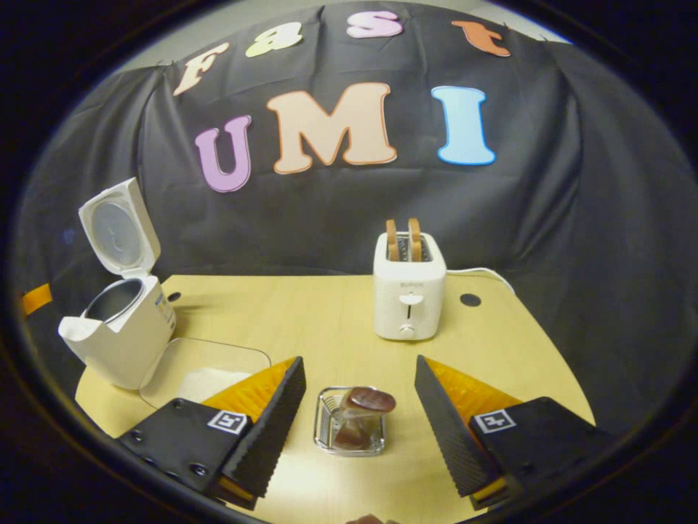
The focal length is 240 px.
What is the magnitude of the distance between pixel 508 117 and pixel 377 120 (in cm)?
41.6

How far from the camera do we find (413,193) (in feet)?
2.01

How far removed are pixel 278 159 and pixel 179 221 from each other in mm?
533

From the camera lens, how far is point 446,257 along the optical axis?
2.132 feet

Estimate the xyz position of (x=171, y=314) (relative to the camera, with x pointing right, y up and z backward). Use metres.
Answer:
(-0.401, -0.126, -0.399)

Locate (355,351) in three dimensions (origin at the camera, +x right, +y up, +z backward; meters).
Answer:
(0.010, -0.187, -0.405)

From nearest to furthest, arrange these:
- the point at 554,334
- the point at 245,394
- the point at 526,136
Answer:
the point at 245,394
the point at 526,136
the point at 554,334

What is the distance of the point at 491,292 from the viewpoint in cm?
54.6

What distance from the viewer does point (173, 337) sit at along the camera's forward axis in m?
0.42

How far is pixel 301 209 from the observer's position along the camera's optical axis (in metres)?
0.71

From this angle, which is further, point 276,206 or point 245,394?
point 276,206

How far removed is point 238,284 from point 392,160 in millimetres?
610

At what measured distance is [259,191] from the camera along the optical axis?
2.286 ft

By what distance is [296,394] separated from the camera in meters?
0.11

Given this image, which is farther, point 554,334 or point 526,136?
point 554,334

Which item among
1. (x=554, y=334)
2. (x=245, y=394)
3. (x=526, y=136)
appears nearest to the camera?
(x=245, y=394)

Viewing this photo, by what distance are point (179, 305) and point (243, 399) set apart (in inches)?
25.85

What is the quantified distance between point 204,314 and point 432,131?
83.1 cm

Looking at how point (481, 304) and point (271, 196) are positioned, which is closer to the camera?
point (481, 304)

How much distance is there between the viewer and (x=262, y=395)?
9.1 centimetres

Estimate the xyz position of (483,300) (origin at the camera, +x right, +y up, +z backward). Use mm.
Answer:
(339, -110, -516)

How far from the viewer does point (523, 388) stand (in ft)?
0.85

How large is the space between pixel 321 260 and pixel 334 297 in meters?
0.23
